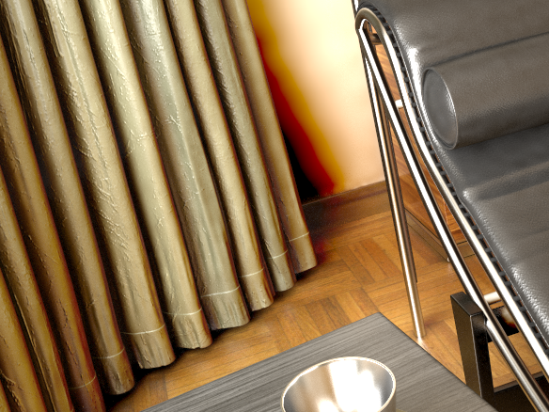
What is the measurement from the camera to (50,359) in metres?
1.65

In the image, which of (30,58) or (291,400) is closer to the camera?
(291,400)

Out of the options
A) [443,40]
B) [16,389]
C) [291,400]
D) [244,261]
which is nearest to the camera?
[291,400]

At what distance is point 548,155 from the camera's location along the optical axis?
1250 mm

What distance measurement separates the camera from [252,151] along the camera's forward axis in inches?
80.4

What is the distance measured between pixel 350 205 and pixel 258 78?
23.7 inches

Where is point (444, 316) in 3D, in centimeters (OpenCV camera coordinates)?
(39, 25, 192)

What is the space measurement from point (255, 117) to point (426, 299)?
2.02ft

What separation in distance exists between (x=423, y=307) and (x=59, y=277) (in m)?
0.83

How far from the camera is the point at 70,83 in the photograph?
1706 millimetres

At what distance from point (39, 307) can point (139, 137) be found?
416mm

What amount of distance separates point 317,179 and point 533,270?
1.36 meters

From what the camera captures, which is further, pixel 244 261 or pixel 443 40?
pixel 244 261

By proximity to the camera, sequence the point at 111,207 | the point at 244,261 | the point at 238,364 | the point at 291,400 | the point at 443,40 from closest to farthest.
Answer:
the point at 291,400 < the point at 443,40 < the point at 111,207 < the point at 238,364 < the point at 244,261

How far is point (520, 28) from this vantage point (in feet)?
4.32

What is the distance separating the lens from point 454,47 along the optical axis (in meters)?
1.30

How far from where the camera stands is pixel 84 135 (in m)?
1.75

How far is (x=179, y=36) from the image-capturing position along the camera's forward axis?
6.13 ft

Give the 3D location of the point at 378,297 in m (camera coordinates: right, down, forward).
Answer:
(0.26, 0.22, 2.06)

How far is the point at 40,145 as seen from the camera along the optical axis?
5.51ft

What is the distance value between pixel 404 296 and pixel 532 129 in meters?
0.83

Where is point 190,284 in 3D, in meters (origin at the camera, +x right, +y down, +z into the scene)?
(-0.19, 0.18, 1.94)

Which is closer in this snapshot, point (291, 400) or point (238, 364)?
point (291, 400)
